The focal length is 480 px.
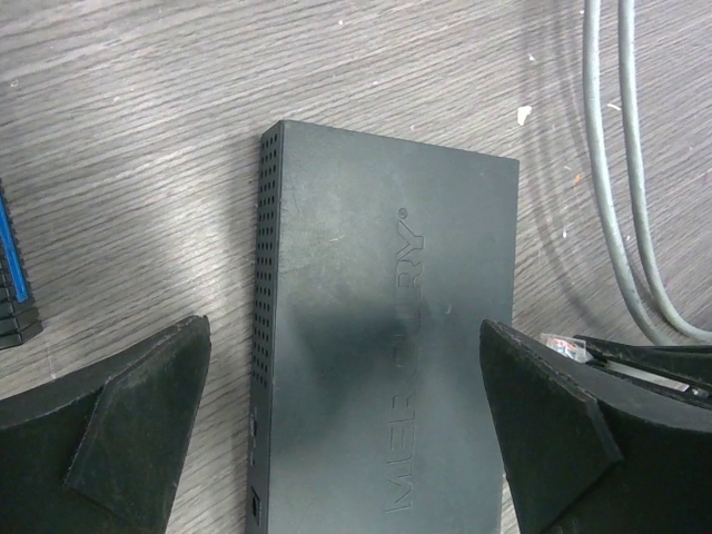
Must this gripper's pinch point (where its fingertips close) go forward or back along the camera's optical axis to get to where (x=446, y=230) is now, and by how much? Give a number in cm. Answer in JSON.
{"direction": "forward", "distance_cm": 2.9}

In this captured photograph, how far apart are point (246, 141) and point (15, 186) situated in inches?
2.83

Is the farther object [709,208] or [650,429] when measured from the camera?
[709,208]

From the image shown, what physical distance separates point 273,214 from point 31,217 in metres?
0.072

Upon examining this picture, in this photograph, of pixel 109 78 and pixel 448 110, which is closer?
pixel 109 78

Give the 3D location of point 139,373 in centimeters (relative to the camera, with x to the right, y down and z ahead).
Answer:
(-4.5, 2.2, 10.0)

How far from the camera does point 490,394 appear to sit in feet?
0.455

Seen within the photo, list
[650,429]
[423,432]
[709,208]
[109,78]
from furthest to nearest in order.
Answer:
[709,208] → [423,432] → [109,78] → [650,429]

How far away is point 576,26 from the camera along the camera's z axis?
0.240 meters

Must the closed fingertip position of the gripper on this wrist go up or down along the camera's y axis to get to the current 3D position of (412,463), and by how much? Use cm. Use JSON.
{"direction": "down", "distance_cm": 5.3}

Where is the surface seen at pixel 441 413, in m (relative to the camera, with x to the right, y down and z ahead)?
(0.032, 0.055, 0.180)

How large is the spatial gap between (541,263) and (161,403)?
186 millimetres

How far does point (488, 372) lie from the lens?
139 mm

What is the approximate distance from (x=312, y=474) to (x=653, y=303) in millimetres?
222

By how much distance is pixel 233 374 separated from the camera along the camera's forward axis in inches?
6.69

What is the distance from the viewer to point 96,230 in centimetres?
15.0

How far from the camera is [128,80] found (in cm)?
15.2

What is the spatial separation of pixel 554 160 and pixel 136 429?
216mm

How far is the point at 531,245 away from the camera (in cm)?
23.1

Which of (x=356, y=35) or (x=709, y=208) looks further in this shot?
(x=709, y=208)

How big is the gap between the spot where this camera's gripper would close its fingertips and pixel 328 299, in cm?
1.3

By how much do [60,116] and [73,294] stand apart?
0.055 metres

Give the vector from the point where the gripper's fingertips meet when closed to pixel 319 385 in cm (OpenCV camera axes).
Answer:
(-0.8, 2.0, 0.9)

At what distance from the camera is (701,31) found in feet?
0.938

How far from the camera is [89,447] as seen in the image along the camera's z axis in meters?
0.081

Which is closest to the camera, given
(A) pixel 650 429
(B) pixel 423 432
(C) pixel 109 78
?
(A) pixel 650 429

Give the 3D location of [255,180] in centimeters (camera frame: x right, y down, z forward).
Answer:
(-3.6, -3.1, 17.1)
